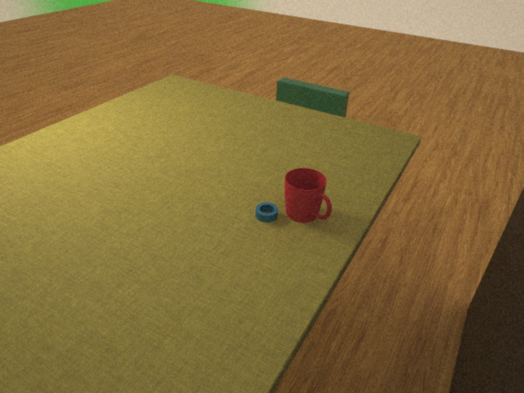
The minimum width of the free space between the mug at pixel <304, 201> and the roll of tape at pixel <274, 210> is 17 mm.
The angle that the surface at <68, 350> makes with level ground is 0 deg.
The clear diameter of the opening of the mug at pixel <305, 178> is 86 mm.
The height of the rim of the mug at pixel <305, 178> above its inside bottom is 87 mm.
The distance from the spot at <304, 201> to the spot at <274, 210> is 76 mm.
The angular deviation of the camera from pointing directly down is 55 deg.
